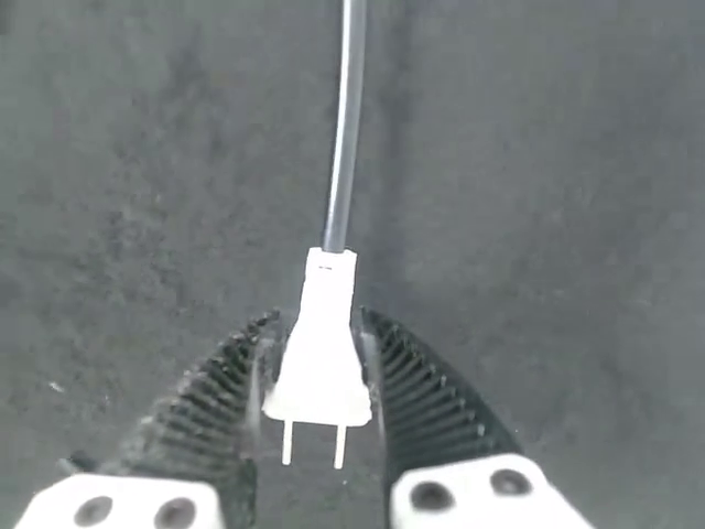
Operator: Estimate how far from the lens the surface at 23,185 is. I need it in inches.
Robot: Maybe 4.6 inches.
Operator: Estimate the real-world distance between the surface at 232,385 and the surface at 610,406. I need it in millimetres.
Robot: Somewhere around 129 millimetres.
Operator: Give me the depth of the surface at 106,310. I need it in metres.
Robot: The surface at 106,310 sits about 0.129 metres away.
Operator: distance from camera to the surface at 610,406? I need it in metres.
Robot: Its depth is about 0.165 metres.
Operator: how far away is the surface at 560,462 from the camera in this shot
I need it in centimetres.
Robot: It's about 16.9 centimetres away.
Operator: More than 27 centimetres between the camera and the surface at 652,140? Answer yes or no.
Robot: No
